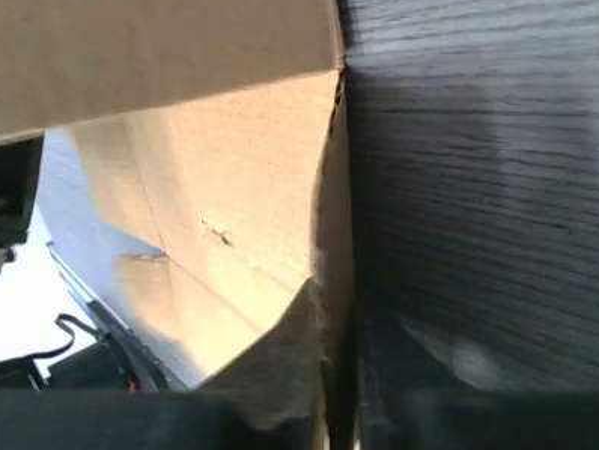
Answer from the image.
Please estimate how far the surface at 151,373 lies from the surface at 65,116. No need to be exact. roughly 408 mm
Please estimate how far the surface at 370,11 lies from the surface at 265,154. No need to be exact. roughly 62 mm
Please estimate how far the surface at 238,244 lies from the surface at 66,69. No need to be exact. roughly 118 mm
